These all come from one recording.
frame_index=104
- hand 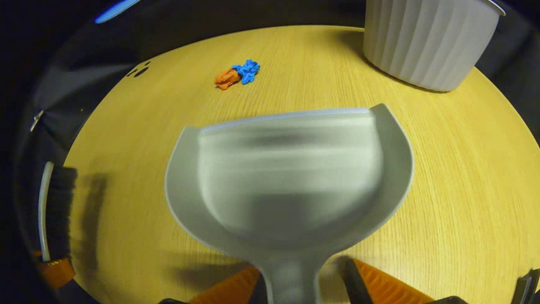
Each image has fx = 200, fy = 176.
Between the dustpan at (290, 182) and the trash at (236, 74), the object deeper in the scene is the trash.
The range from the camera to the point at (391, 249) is 0.12 metres.
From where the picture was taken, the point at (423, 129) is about 0.18 metres away.
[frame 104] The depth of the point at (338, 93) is 0.23 metres.
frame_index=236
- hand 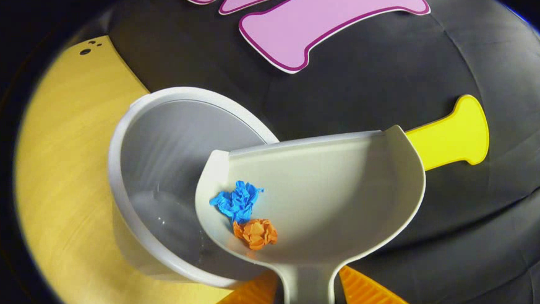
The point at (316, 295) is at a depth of 0.07 metres.
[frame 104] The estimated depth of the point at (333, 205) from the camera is 0.15 metres.
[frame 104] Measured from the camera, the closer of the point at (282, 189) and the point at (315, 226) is the point at (315, 226).
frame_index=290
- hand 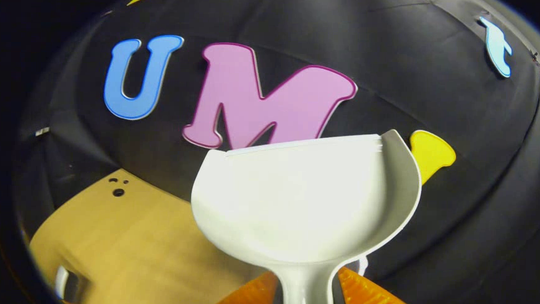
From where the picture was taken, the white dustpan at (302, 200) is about 0.16 metres away.
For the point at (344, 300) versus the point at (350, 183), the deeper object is the point at (350, 183).
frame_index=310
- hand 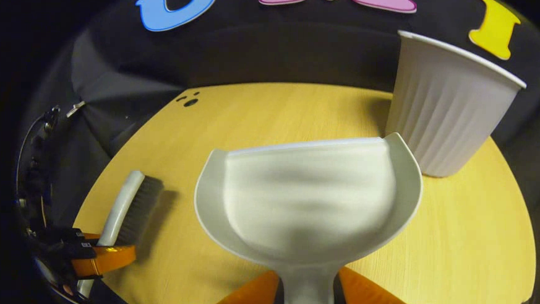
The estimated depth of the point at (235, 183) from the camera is 0.19 metres.
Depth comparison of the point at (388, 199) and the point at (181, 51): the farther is the point at (181, 51).
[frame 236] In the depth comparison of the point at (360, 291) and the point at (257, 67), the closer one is the point at (360, 291).
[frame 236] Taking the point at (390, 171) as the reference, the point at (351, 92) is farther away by 0.17 metres.
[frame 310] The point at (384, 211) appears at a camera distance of 0.13 metres.
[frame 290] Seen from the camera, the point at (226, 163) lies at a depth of 0.20 metres.
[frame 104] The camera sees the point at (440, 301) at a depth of 0.04 metres.
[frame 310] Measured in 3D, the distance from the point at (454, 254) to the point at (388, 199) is 0.18 metres.
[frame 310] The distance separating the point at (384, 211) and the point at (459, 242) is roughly 0.19 metres.
